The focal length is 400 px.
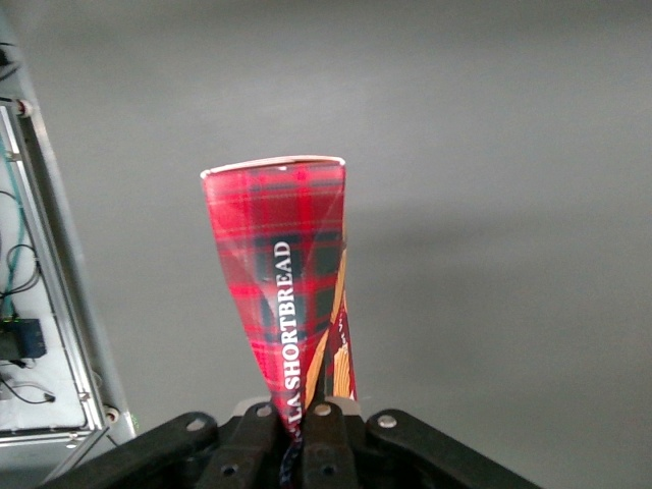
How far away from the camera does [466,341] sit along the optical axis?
1.863ft

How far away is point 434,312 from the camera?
560mm

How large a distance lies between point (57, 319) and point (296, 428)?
2.165ft

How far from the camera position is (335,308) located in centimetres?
13.0

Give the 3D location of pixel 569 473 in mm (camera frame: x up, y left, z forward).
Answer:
(-346, -373, 608)

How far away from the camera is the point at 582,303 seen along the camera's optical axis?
1.778 feet

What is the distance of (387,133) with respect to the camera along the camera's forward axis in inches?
19.97

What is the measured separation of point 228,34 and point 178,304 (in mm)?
375

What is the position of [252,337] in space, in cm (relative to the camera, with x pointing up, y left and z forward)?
(-2.5, 2.2, 11.4)

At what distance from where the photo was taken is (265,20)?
1.593 feet

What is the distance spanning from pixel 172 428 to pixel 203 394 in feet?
1.854

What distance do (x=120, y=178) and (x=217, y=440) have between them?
0.529 meters

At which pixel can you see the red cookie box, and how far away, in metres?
(285, 275), 0.109 metres

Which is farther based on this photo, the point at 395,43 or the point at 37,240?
the point at 37,240

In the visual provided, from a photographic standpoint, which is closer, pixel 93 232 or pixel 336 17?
pixel 336 17

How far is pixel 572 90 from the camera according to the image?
1.573 ft

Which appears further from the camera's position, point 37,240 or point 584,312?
point 37,240

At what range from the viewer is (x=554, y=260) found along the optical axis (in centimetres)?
53.0
